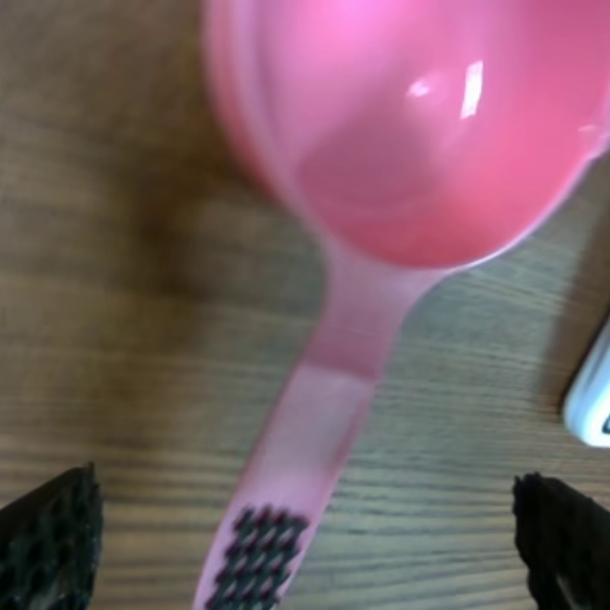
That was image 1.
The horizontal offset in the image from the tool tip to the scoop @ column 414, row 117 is 2 cm right.
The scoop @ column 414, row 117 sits 12 cm from the camera.
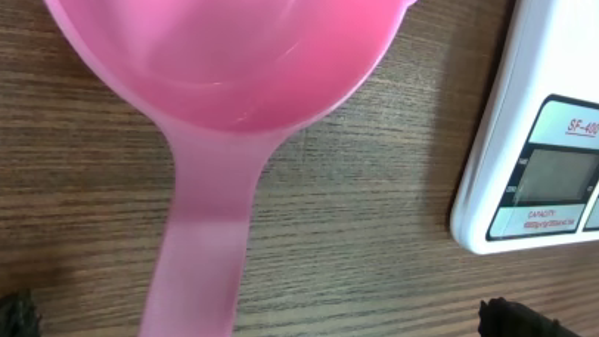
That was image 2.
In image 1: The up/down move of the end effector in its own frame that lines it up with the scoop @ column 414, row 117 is 6 cm up.
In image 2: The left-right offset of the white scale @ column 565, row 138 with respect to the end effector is 11 cm right.
